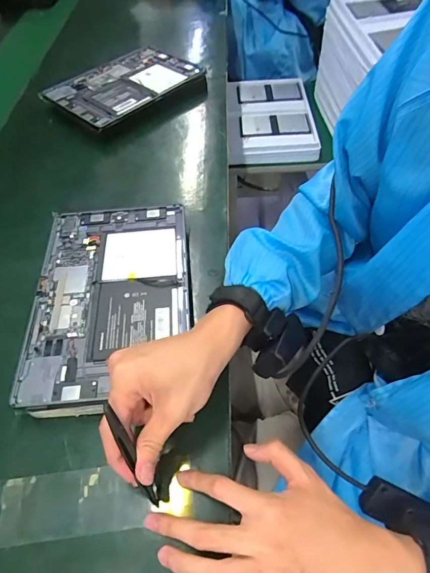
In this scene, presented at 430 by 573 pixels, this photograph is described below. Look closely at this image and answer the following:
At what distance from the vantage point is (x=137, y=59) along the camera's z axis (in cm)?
74.6

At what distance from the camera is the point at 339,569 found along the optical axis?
0.286 metres

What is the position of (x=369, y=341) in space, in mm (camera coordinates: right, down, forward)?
(166, 59, 412)

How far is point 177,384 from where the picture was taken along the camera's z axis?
0.983 feet

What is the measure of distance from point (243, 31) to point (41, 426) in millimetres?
1215

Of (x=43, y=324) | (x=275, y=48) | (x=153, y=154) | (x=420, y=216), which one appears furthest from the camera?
(x=275, y=48)

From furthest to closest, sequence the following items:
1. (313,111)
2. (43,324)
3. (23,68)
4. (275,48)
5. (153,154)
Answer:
(275,48) → (313,111) → (23,68) → (153,154) → (43,324)

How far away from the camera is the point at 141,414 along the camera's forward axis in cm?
32.0

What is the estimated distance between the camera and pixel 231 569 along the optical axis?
277 millimetres

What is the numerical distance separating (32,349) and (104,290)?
0.094m

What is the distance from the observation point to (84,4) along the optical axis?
3.298ft

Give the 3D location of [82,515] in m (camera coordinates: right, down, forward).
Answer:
(-0.111, 0.191, 0.320)

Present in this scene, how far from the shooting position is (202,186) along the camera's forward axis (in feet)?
1.866

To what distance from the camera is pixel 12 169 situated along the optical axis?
1.959 ft

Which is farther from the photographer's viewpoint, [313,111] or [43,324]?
[313,111]

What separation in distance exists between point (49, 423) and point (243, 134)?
2.663 feet

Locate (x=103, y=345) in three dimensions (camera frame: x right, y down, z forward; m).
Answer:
(-0.112, 0.059, 0.384)

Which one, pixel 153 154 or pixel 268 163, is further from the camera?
pixel 268 163

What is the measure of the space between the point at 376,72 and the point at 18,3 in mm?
1182

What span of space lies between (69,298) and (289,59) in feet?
3.611

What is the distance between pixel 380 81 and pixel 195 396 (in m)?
0.300

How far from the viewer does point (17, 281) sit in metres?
0.468

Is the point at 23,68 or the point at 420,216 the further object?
the point at 23,68
